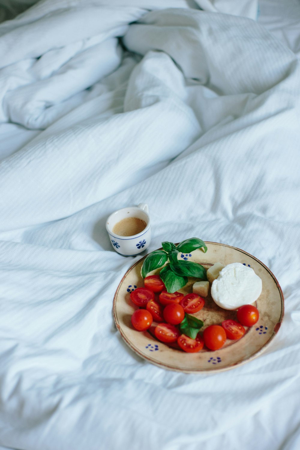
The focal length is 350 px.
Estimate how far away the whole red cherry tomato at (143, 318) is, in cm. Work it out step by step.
Edges: (141, 308), (141, 331)
Physical size: about 4.6 cm
Size in the image = 331 - 308 = 23 px
Distance from the camera = focal length * physical size / size in the image = 350 * 4.6 / 23 = 70.0 cm
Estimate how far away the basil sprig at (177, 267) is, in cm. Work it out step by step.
Edges: (141, 270), (206, 270)
Physical size: about 14.7 cm
Size in the image = 206 - 141 = 65 px
Distance from the camera = focal length * physical size / size in the image = 350 * 14.7 / 65 = 79.2 cm
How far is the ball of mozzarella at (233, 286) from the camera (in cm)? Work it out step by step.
Edges: (211, 286), (262, 286)
Physical size: about 10.6 cm
Size in the image = 262 - 211 = 51 px
Distance from the camera = focal length * physical size / size in the image = 350 * 10.6 / 51 = 72.7 cm
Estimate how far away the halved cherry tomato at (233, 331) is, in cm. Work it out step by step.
Edges: (224, 329), (245, 329)
Physical size: about 4.1 cm
Size in the image = 245 - 224 = 21 px
Distance from the camera = focal length * physical size / size in the image = 350 * 4.1 / 21 = 68.3 cm
